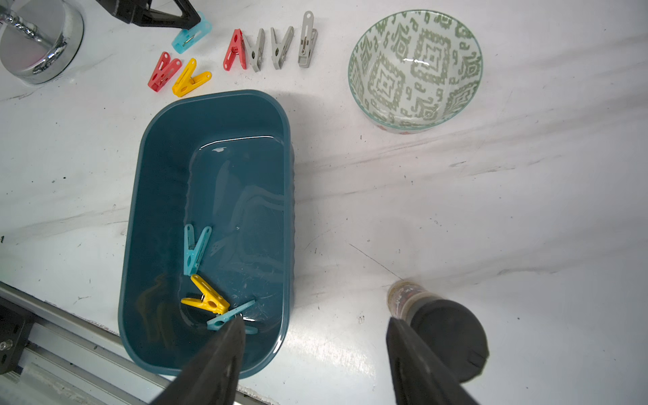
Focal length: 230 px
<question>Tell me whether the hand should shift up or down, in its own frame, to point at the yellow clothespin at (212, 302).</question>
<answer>down</answer>
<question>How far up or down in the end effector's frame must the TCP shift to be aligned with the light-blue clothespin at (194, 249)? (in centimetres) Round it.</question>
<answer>down: 8 cm</answer>
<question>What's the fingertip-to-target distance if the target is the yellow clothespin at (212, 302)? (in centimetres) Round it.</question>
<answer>21 cm</answer>
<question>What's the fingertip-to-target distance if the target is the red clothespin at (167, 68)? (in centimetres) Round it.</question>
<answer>40 cm</answer>
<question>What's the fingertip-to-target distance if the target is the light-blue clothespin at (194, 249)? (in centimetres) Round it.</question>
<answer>22 cm</answer>
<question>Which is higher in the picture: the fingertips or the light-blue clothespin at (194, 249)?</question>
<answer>the light-blue clothespin at (194, 249)</answer>
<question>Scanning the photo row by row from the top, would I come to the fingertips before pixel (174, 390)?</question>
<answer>yes</answer>
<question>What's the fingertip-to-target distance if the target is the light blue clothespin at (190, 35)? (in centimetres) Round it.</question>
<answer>40 cm</answer>
